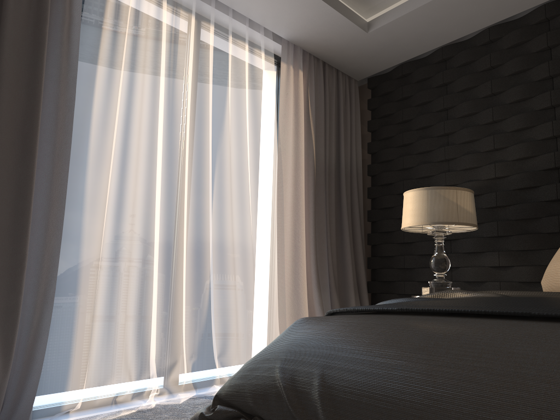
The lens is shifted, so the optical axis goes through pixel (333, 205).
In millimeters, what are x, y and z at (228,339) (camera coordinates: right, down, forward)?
(-658, 846, 3023)

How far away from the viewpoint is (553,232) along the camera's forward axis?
2.94 meters

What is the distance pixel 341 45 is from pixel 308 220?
1.39m

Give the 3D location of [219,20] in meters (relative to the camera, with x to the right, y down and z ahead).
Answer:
(-0.76, -1.23, 3.21)

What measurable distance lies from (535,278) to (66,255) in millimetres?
2623

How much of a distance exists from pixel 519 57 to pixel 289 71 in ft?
5.40

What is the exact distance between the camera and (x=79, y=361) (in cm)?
230

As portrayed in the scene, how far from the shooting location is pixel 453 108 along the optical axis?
3.61 meters

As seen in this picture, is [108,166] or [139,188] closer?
[108,166]

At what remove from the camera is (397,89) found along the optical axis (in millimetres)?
4023

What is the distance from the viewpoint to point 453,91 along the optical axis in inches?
143

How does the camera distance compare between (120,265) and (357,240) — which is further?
(357,240)

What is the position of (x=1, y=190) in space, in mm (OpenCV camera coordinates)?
(-1382, -61, 2009)

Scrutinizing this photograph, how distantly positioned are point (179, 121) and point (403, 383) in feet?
7.61

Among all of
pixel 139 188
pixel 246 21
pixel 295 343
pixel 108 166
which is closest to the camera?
pixel 295 343

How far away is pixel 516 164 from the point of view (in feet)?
10.4

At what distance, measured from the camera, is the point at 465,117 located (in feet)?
11.6

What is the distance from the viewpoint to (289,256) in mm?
3491

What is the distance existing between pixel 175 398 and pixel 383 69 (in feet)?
9.81

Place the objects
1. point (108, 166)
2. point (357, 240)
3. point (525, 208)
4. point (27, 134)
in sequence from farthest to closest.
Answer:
point (357, 240) > point (525, 208) > point (108, 166) > point (27, 134)

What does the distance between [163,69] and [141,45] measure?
169mm

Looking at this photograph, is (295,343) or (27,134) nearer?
(295,343)

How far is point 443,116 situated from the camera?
3.69 metres
